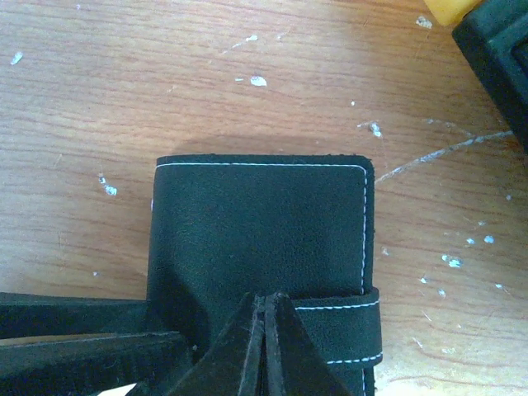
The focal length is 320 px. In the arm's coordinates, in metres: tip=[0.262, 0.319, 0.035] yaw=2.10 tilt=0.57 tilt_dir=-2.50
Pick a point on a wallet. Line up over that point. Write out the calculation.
Wallet: pixel (259, 224)
Going straight down, the gripper lands at: (274, 289)
Gap right in the image ≈ -0.003 m
Gap up in the image ≈ 0.024 m
Image right, in the arm's axes = (cos(yaw), sin(yaw)) = (cos(2.10), sin(2.10)) = (-0.505, 0.863)
Image up, in the arm's axes = (-sin(yaw), cos(yaw)) = (-0.863, -0.505)
Move = gap right * image right + gap up * image up = -0.003 * (-0.505, 0.863) + 0.024 * (-0.863, -0.505) = (-0.019, -0.015) m
Goal = tip + move = (0.262, 0.319) + (-0.019, -0.015) = (0.243, 0.304) m
Distance to move = sqrt((-0.019)^2 + (-0.015)^2) = 0.024 m
Already lined up (within 0.02 m)? 0.024 >= 0.02, so no
